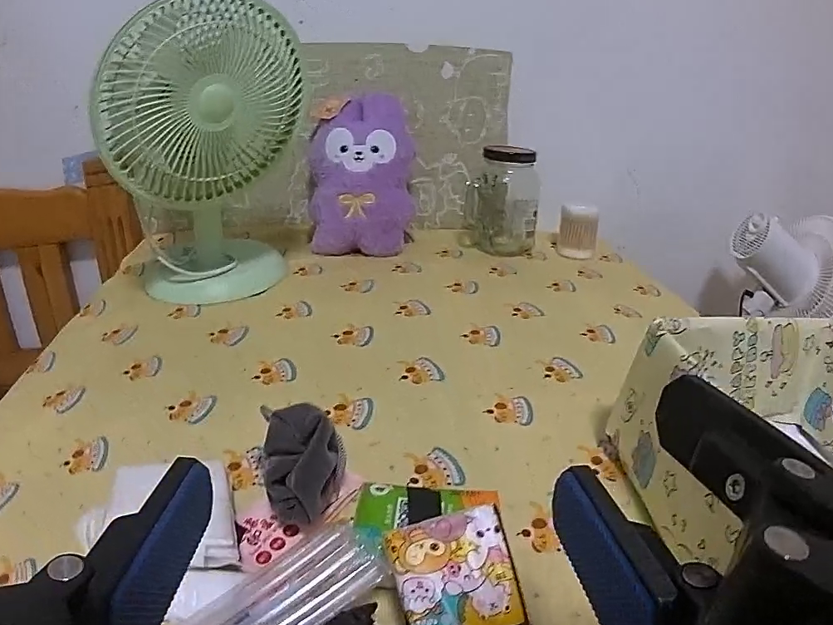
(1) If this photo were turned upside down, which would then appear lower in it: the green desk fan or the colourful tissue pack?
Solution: The green desk fan.
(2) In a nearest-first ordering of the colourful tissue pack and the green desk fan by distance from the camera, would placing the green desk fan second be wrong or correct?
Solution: Correct.
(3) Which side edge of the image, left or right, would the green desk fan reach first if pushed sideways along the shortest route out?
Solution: Left.
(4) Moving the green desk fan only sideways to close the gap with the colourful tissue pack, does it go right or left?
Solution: Right.
